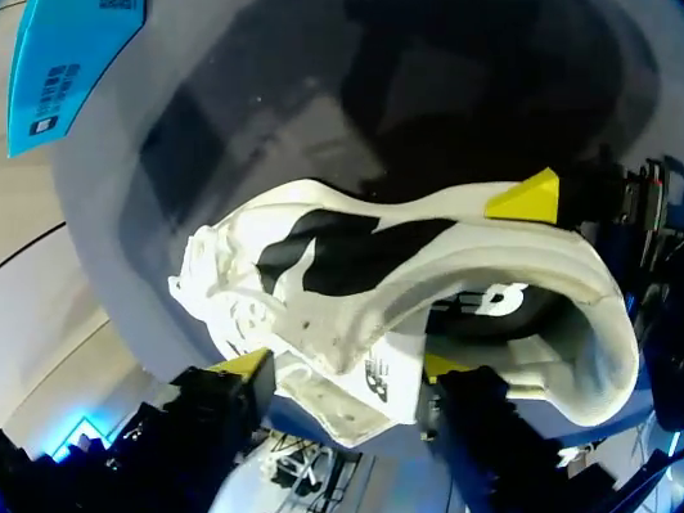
Input: Who's farther from the camera here, the spot at (x=144, y=220) or the raised tongue near (x=363, y=382)?
Output: The spot at (x=144, y=220)
Input: Depth order question: does the spot at (x=336, y=446) come after the spot at (x=295, y=185) going away from the camera? Write 1 for yes and 0 for no.
Output: 1
Input: Is the separation between the spot at (x=548, y=184) and the camera under 0.037 metres? Write 1 for yes and 0 for no.
Output: 0
Input: What's the camera-distance offset of the spot at (x=185, y=331) beyond the spot at (x=145, y=250) (metres)?
Output: ~0.058 metres
Input: Determine whether the spot at (x=265, y=64) is positioned at a distance of less than 0.063 metres from the camera. Write 1 for yes and 0 for no.
Output: 0
